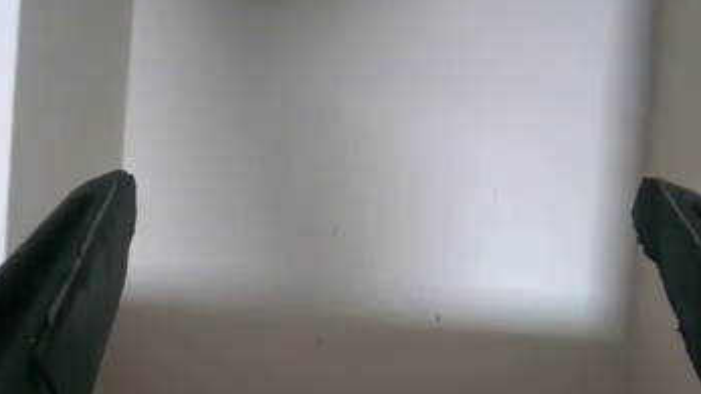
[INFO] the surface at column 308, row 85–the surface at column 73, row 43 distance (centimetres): 14
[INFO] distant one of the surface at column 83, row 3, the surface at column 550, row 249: surface at column 550, row 249
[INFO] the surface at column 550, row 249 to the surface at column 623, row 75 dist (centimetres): 12
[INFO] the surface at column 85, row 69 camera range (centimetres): 35
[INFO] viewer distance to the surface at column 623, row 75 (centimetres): 41
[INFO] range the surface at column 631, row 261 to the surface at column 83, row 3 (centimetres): 35
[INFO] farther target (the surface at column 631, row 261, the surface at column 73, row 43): surface at column 631, row 261
